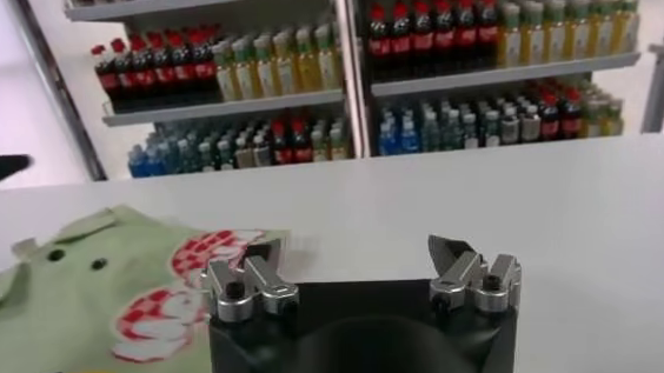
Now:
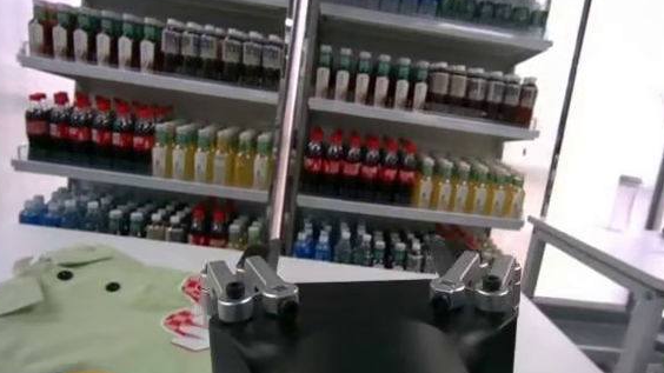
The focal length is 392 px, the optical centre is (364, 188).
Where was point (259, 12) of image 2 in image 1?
out of view
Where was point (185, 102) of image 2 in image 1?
[230, 15]
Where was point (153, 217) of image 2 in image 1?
[238, 141]
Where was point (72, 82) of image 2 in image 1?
[121, 25]
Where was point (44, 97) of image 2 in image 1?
[103, 48]
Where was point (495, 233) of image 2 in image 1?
[600, 76]
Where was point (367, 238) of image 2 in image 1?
[454, 113]
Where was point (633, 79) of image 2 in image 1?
out of view
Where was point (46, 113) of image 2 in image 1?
[111, 64]
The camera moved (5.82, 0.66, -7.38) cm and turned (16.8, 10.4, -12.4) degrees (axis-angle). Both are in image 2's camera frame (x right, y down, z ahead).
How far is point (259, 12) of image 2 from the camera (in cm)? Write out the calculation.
Match in image 1: out of view, so can't triangulate
Depth ≈ 154.0 cm
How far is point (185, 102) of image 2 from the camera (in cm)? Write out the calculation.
Match in image 1: (230, 15)
Lens distortion: small
Corrected for the turn = (230, 15) rotated by (-16.8, -10.4, 12.4) degrees = (190, 101)
Shift in x = 190 − 185 = 5 px, too small to triangulate
Depth ≈ 169.1 cm
